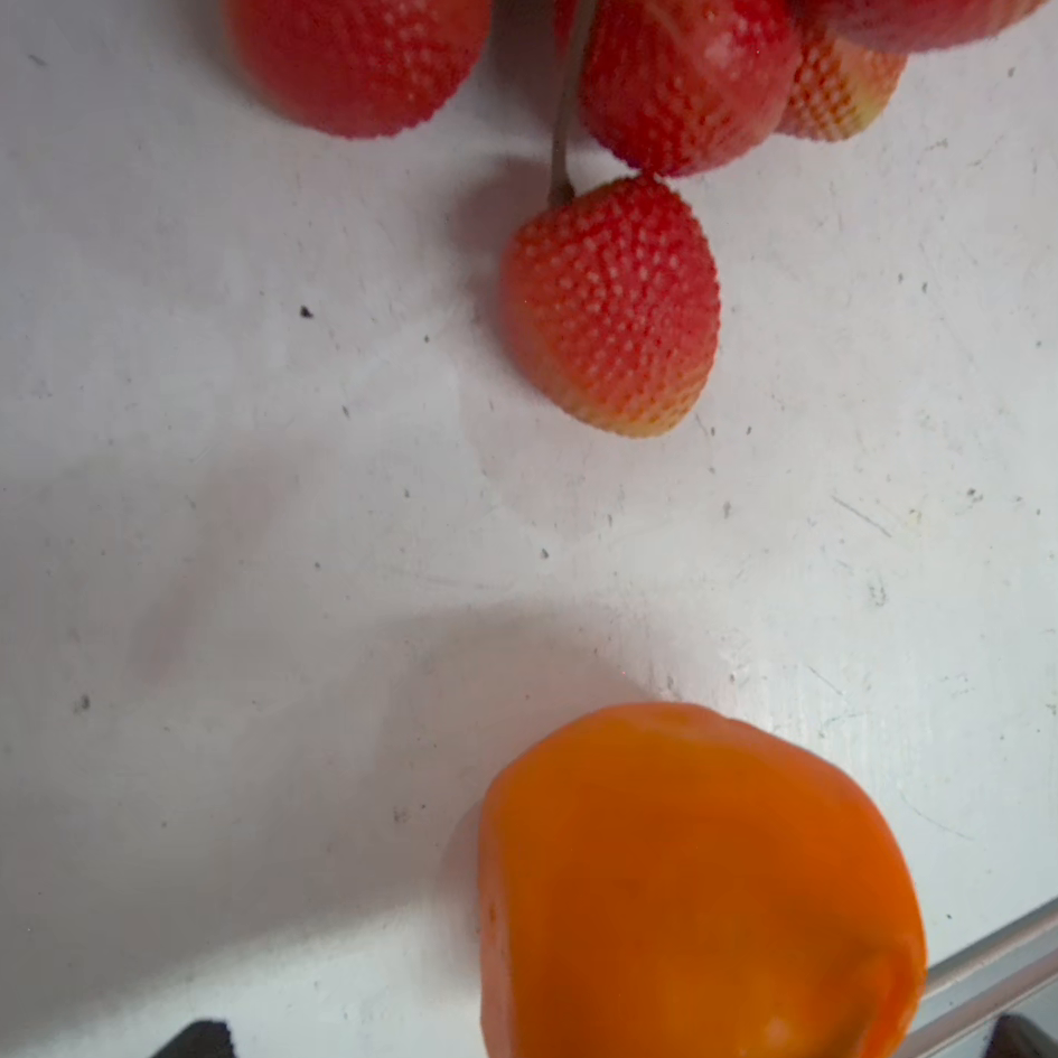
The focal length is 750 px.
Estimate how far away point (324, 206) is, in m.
0.13
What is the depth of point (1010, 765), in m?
0.21
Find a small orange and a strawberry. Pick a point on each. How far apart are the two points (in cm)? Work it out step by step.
Small orange: pixel (698, 936), depth ≈ 9.6 cm
Strawberry: pixel (355, 54), depth ≈ 10.2 cm
Difference in the image plane ≈ 11.9 cm
Depth difference = 10.2 − 9.6 = 0.6 cm
Distance = √(difference in the image plane² + depth difference²) = √(11.9² + 0.6²) = 11.9 cm
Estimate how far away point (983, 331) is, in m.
0.19
